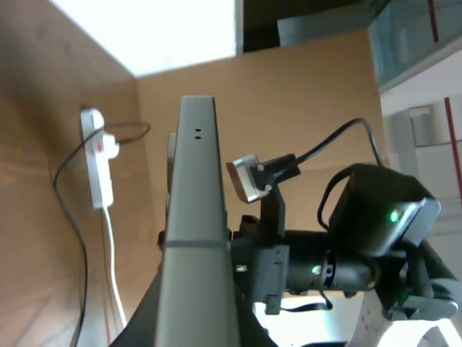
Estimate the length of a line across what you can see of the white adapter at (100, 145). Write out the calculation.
Actual span ≈ 21.7 cm
Edge pixels: (95, 109), (110, 205)
Apparent span = √((110 − 95)² + (205 − 109)²) = 97 px
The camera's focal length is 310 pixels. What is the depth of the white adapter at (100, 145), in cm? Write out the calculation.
Distance from the camera = focal length × actual span ÷ apparent span = 310 × 21.7 ÷ 97 = 69.4 cm
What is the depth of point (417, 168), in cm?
332.8
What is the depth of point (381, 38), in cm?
338.2
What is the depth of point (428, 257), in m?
0.293
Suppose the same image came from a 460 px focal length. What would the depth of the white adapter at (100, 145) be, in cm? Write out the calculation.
Distance from the camera = focal length × actual span ÷ apparent span = 460 × 21.7 ÷ 97 = 102.9 cm
